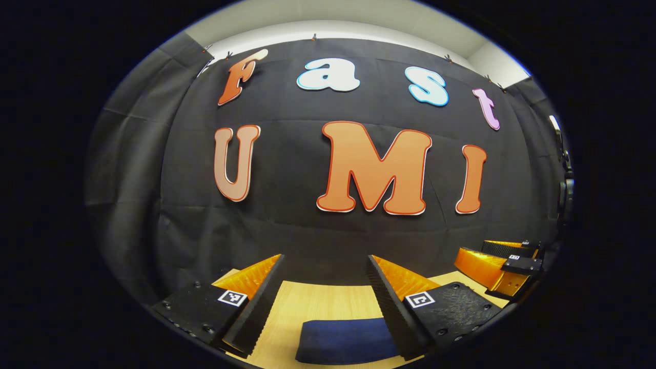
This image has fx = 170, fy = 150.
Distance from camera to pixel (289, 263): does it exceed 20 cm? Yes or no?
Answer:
yes
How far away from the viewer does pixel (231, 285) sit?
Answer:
About 7.8 cm from the camera.
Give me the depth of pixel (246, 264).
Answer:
It's about 30.8 cm away.
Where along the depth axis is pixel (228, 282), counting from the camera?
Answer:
8.1 cm from the camera.
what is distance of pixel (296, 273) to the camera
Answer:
Close to 26.6 cm.
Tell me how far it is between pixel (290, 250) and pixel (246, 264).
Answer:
15.2 cm
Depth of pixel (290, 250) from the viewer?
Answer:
Roughly 26.4 cm from the viewpoint.
